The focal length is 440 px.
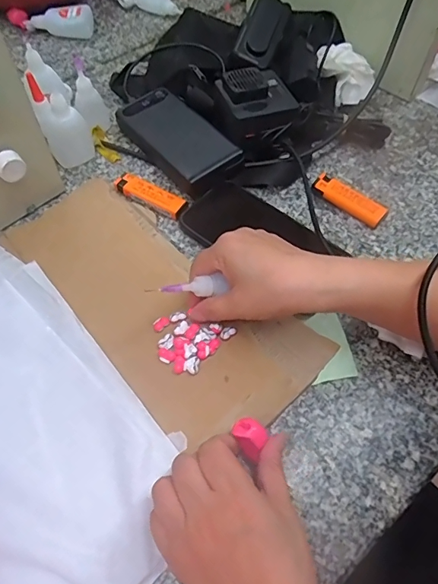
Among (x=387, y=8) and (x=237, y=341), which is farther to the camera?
(x=387, y=8)

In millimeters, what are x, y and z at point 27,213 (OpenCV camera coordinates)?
(-196, -81, 454)

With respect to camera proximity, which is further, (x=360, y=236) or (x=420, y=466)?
(x=360, y=236)

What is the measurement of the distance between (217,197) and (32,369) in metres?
0.24

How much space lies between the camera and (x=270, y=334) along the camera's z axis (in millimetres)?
383

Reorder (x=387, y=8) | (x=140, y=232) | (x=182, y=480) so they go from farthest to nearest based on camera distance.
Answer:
(x=387, y=8)
(x=140, y=232)
(x=182, y=480)

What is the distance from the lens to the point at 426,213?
463mm

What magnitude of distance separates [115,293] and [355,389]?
0.22 metres

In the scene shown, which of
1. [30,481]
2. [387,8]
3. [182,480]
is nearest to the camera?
[182,480]

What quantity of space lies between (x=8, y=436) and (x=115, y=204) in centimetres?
24.6

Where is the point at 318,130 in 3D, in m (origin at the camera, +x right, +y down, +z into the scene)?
(0.115, -0.186, 0.509)

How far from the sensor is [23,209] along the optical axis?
17.72 inches

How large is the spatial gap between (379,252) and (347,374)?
138mm

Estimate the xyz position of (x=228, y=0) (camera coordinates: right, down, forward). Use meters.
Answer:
(0.015, -0.454, 0.690)

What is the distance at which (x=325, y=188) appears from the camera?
46.4cm

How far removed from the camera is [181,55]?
0.54 meters

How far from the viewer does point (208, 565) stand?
25.3 cm

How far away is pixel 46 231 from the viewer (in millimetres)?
447

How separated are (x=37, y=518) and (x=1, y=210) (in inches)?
11.14

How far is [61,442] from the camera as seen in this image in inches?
12.69

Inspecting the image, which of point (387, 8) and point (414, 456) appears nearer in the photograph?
point (414, 456)

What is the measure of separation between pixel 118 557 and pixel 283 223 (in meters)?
0.31

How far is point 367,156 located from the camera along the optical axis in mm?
505
